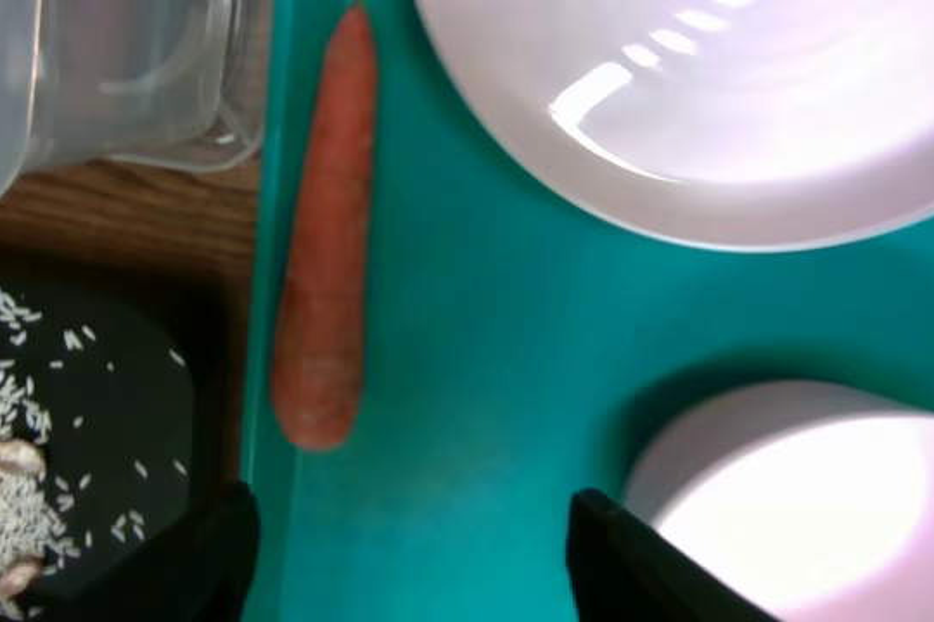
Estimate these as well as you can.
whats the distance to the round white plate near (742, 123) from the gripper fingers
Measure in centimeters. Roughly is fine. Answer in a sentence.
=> Measured at the fingertips, my distance to the round white plate near (742, 123) is 14cm.
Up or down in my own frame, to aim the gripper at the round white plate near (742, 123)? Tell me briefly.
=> Move up.
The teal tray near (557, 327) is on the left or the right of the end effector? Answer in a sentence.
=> From the hand's current position, the teal tray is to the right.
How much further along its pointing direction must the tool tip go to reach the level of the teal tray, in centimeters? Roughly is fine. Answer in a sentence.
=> Projected onto the approach axis, the distance from the fingertips to the teal tray comes to 9cm.
